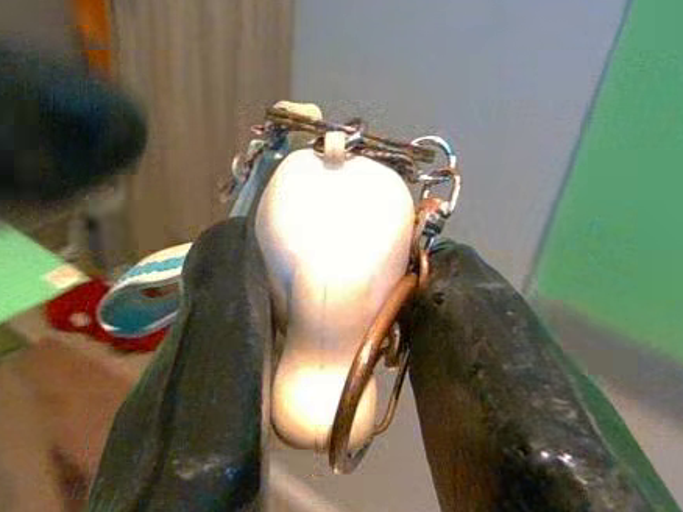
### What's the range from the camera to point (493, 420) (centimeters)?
About 6.6 cm

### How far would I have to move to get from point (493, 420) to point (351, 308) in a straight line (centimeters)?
About 2.4 cm

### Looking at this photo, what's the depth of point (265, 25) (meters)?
About 0.767 m

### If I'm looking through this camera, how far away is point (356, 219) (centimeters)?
About 8.4 cm

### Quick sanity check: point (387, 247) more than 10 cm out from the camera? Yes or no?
No

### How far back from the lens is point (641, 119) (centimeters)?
About 41.9 cm

